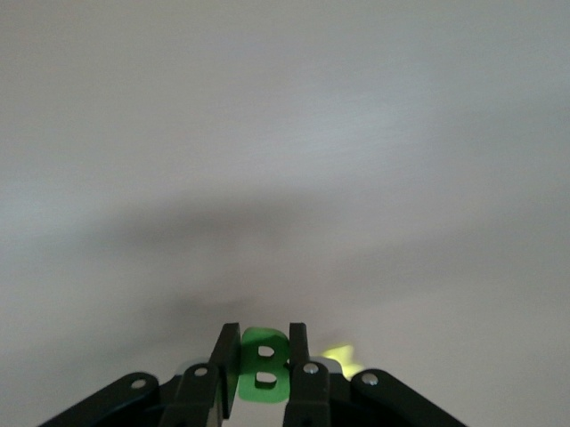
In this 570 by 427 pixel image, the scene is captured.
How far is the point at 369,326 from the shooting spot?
255 millimetres

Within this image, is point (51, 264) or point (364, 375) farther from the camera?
point (51, 264)

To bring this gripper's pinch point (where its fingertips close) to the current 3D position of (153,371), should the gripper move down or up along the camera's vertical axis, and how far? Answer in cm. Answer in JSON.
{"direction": "down", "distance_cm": 5.9}

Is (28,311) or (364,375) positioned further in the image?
(28,311)

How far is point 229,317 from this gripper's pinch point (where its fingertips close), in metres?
0.10

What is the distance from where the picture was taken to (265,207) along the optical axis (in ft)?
0.81

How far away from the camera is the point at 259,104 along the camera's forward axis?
23.9 centimetres

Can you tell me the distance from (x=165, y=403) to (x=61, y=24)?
10.00 inches

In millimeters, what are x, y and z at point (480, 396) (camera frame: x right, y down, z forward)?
(147, 139, 260)

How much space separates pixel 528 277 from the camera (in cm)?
25.2

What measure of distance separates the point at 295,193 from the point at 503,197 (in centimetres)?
15.0

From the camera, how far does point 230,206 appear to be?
9.67 inches

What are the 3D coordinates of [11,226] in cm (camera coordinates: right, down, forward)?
(-19.8, 0.8, 24.4)

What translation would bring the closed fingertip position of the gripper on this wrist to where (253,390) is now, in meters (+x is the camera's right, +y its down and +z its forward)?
(-0.004, 0.015, -0.018)

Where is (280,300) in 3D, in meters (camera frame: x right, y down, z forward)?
(-0.005, 0.062, 0.252)

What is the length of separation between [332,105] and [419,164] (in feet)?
0.24

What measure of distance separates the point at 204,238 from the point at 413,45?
7.80 inches

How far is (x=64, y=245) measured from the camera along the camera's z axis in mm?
248

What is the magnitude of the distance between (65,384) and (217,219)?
6.87 inches

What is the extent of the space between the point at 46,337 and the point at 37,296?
0.03 meters

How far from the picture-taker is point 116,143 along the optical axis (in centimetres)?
24.1

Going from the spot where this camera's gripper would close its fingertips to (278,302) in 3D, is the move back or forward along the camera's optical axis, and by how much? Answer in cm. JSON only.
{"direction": "forward", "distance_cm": 8.8}

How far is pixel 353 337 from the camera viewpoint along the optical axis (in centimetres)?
25.6

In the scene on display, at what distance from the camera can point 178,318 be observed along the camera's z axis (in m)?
0.25
